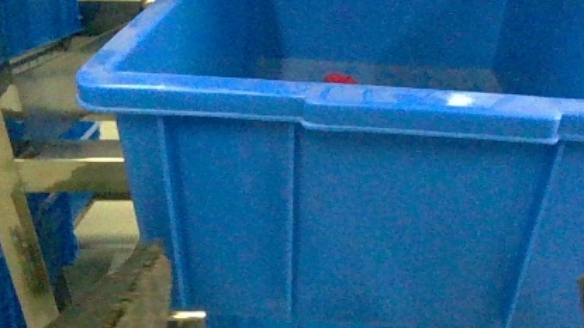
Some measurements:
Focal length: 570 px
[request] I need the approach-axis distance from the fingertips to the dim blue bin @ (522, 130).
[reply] 0.144 m
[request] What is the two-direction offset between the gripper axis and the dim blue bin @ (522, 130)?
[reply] Right 0.077 m, down 0.054 m
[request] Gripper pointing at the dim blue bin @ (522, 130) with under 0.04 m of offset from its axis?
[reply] No
